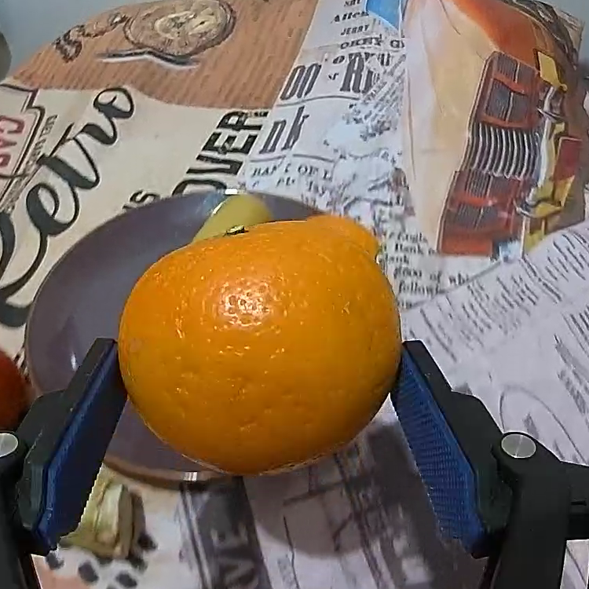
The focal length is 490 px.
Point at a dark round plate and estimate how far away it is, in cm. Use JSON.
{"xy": [79, 303], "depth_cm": 26.6}
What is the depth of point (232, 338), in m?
0.09
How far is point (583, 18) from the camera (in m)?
1.03
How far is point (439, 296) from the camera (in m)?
0.24
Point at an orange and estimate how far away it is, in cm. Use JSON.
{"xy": [258, 349], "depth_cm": 8.9}
